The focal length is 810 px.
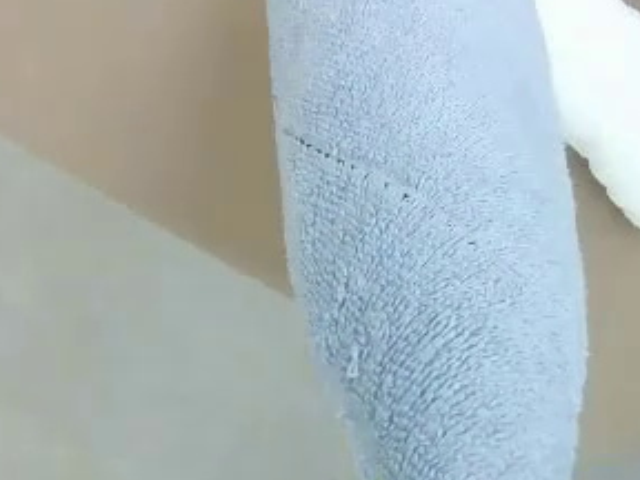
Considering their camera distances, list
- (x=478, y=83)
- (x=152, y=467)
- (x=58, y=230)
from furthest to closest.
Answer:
(x=152, y=467)
(x=58, y=230)
(x=478, y=83)

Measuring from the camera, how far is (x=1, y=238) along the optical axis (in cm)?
145.7

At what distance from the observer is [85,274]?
1.482m

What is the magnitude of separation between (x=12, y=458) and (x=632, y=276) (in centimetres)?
148.2

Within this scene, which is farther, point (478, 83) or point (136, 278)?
point (136, 278)

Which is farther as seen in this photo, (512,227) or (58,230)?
(58,230)

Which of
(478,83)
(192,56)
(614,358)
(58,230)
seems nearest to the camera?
(478,83)

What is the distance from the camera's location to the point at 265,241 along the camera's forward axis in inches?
20.74

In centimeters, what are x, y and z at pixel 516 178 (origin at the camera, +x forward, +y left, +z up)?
(13.5, -3.4, 1.1)

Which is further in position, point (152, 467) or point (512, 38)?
point (152, 467)

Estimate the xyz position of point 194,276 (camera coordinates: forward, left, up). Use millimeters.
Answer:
(1482, 233, -67)

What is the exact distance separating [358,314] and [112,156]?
0.408 meters

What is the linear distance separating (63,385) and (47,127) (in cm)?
117.2

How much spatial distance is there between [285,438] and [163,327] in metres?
0.339

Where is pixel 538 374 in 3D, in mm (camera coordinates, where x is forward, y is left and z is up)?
(121, -34, -21)

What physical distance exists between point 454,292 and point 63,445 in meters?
1.645

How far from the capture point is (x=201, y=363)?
154.2cm

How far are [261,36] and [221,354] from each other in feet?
3.664

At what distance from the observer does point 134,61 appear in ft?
1.603

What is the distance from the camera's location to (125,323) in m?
1.514

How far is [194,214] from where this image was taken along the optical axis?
0.521 m

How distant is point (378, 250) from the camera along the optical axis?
13.5 cm

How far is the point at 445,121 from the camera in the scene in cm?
14.3
